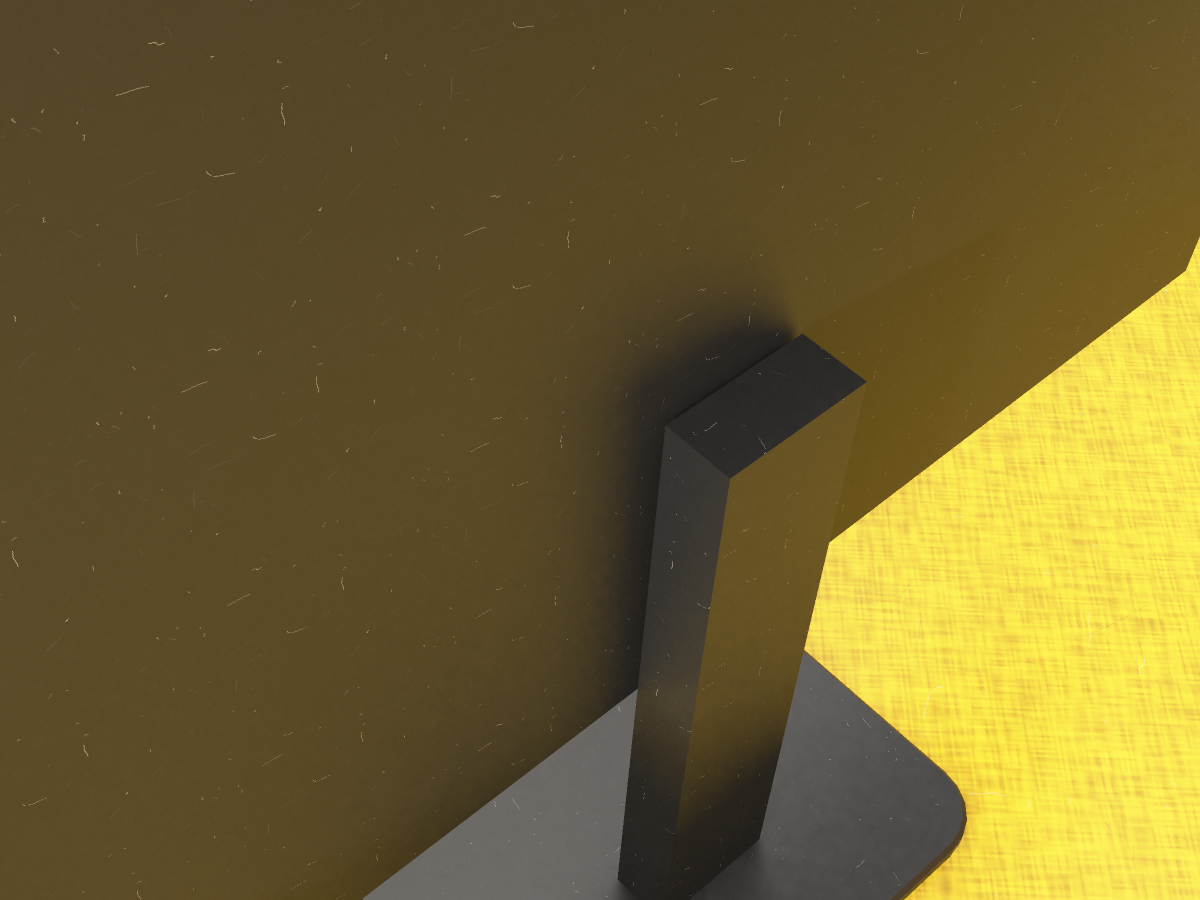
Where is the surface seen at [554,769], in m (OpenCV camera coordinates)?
(-0.019, 0.132, 0.694)

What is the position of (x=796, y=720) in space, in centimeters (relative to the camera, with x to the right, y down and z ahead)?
(8.4, 11.5, 71.4)

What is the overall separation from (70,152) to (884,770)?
20.20 inches

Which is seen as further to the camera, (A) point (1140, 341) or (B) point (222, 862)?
(A) point (1140, 341)

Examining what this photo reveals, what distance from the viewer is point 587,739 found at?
0.704 meters

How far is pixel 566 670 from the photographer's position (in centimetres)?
51.4

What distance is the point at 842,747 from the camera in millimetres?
707

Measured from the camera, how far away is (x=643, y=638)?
0.536m

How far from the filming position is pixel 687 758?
558 millimetres

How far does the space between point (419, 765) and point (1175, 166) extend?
0.360m

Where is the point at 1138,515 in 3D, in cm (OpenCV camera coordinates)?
(26.0, 3.2, 80.9)

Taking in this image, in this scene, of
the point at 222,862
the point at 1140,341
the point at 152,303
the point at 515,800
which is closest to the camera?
the point at 152,303

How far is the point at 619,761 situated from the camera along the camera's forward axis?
0.698 metres

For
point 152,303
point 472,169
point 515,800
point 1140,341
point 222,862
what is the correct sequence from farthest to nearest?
point 1140,341 → point 515,800 → point 222,862 → point 472,169 → point 152,303

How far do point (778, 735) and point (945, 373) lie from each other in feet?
0.474

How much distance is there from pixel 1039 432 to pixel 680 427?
43.2 centimetres

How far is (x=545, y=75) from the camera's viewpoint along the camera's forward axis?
0.335 meters

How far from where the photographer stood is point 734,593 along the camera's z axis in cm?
49.9

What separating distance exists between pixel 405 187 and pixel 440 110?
0.017m

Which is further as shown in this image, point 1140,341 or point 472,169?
point 1140,341

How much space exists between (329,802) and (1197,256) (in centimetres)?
65.9

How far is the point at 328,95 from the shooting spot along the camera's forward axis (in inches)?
11.68
